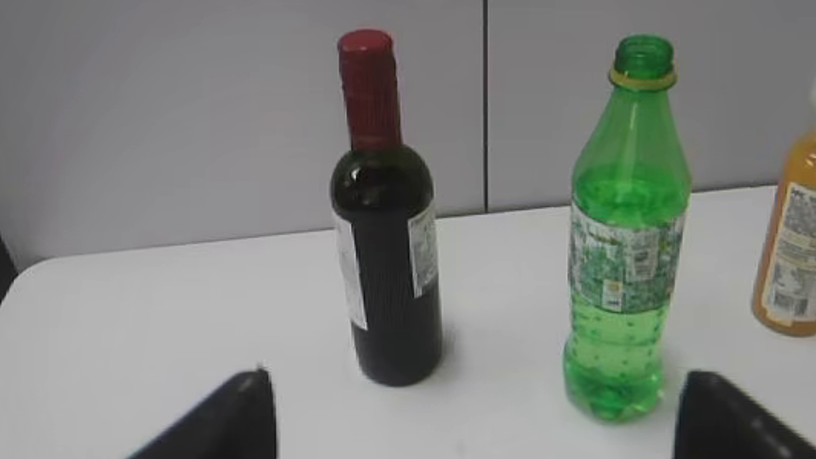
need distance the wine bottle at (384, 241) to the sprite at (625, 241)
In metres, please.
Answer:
0.132
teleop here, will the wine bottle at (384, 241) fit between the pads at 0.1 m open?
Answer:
yes
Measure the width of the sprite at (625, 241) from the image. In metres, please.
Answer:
0.056
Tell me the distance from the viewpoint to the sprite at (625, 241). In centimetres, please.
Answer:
36.3
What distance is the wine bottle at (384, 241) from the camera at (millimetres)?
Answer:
416
